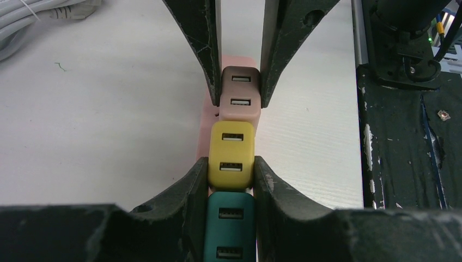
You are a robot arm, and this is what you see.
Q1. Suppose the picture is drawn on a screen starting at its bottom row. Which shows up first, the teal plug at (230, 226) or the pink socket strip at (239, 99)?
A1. The teal plug

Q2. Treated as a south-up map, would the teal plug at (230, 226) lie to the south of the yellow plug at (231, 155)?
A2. No

